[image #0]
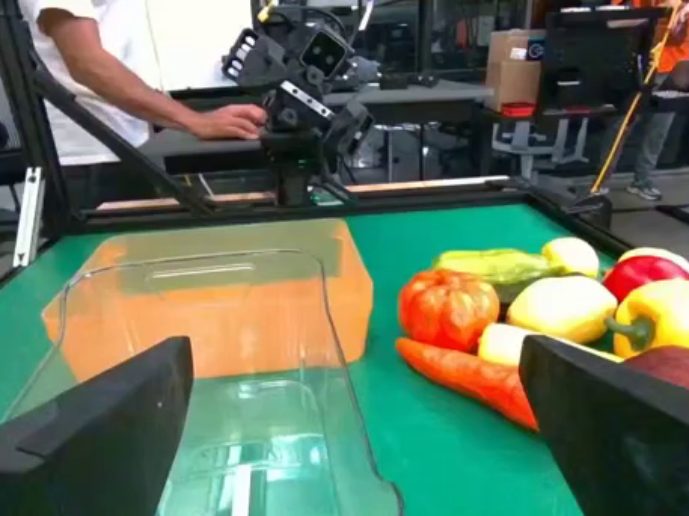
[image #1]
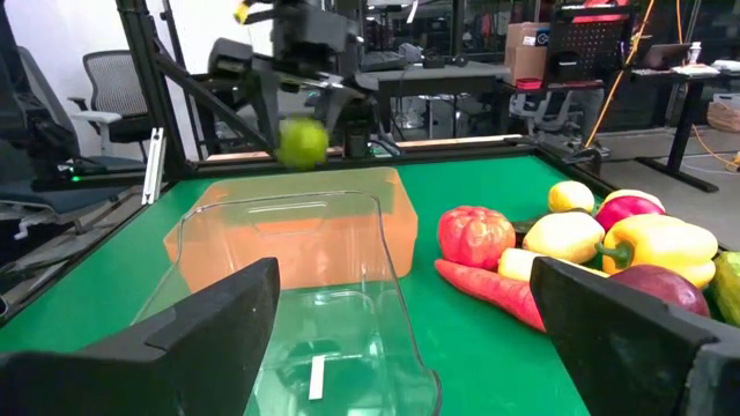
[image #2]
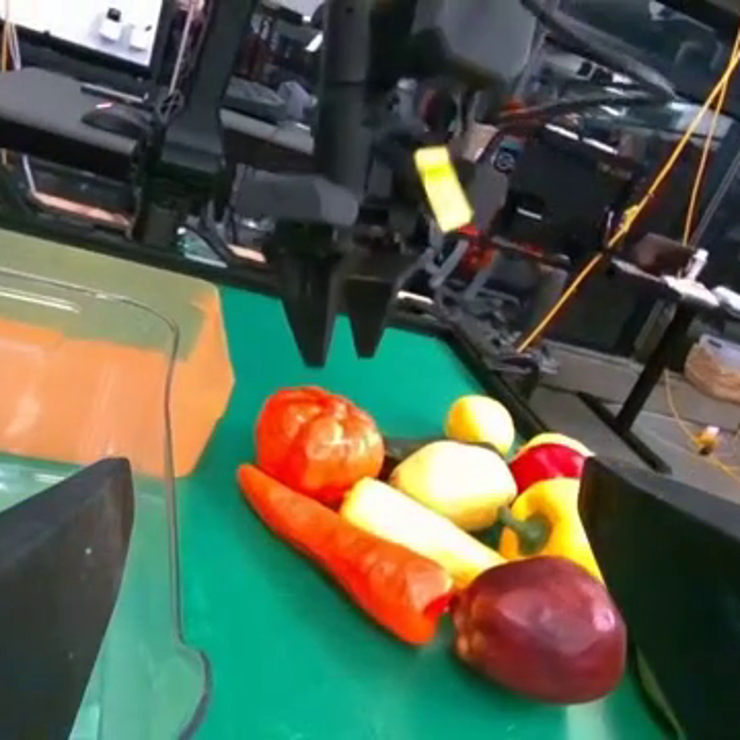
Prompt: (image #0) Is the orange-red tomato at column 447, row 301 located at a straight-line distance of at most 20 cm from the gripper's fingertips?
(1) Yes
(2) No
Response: 2

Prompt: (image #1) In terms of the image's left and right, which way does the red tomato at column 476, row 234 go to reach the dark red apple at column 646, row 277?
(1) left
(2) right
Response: 2

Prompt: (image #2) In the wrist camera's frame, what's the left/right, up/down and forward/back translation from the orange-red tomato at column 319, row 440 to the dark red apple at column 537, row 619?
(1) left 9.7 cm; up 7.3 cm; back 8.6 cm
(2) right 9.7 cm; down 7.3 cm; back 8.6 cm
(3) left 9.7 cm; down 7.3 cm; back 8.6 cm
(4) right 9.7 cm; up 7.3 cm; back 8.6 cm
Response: 2

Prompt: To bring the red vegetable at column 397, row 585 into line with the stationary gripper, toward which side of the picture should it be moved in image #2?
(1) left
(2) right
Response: 1

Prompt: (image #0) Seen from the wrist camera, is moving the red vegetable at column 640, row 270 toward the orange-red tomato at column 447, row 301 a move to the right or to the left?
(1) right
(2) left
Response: 2

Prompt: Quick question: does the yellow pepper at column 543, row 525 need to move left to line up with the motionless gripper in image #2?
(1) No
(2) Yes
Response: 2

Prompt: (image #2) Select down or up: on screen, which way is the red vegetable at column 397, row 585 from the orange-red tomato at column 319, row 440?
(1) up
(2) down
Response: 2

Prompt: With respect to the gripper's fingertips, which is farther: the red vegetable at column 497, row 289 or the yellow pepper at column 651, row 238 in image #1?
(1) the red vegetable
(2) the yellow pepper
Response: 2

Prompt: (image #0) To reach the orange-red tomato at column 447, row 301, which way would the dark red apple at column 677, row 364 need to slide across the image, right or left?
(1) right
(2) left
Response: 2

